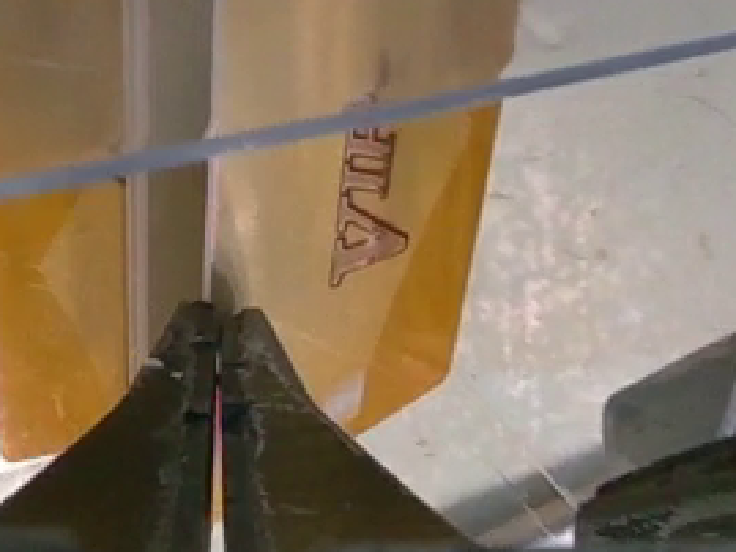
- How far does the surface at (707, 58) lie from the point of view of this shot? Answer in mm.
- 200 millimeters.
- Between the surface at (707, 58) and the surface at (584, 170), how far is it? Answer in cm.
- 2.7 centimeters.
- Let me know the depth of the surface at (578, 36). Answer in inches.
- 7.1 inches.
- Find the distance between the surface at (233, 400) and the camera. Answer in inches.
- 4.3 inches.
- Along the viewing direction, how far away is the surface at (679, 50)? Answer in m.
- 0.184 meters.
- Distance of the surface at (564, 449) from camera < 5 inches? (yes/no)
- No.
